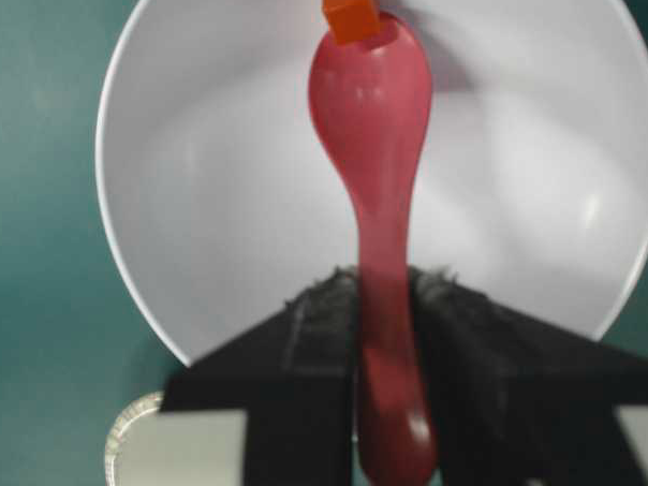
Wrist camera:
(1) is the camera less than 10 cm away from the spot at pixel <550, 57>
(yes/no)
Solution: No.
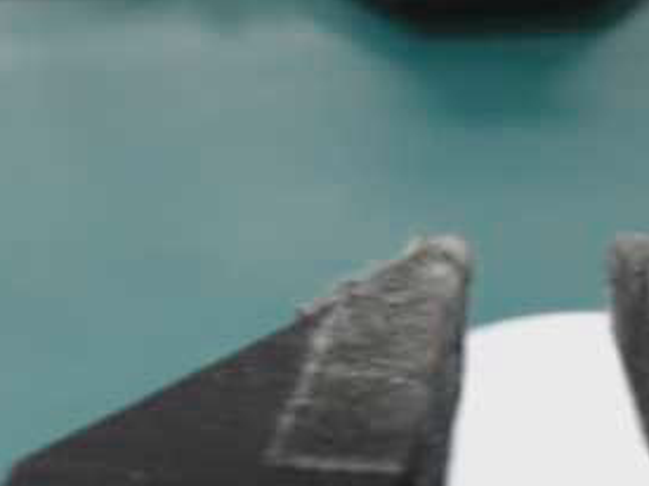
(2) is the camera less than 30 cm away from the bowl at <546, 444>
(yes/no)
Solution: No.
